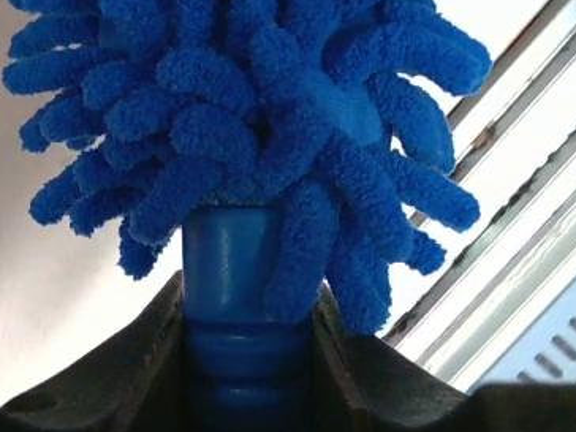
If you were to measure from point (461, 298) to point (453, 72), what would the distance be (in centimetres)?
18.2

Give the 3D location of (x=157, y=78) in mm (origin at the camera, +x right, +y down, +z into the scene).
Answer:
(-20, -22, 96)

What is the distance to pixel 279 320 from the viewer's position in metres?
0.103

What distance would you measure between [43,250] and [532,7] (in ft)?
0.700

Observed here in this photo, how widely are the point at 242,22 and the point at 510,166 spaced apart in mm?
195

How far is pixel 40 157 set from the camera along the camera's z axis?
0.747ft

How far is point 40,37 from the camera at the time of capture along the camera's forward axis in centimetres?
11.4

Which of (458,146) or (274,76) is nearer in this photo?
(274,76)

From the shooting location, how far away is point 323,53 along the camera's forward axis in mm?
102

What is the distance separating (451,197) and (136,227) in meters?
0.054

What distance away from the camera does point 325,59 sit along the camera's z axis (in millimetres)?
102

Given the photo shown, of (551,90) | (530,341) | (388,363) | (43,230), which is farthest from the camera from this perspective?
(530,341)

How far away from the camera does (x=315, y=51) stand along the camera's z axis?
0.324 feet

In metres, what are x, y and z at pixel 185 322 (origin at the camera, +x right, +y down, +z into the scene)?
(-0.018, 0.019, 0.109)

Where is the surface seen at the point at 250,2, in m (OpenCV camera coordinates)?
(-0.006, -0.032, 0.093)

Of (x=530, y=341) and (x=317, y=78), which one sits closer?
(x=317, y=78)

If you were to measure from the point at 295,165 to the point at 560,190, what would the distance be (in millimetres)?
205

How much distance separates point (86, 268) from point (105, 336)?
30 mm

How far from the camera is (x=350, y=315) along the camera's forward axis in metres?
0.106

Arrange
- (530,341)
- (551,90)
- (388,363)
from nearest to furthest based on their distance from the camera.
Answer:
(388,363) < (551,90) < (530,341)

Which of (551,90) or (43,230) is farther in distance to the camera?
(551,90)

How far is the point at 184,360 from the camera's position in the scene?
0.109 m

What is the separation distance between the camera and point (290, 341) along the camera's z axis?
0.350 feet
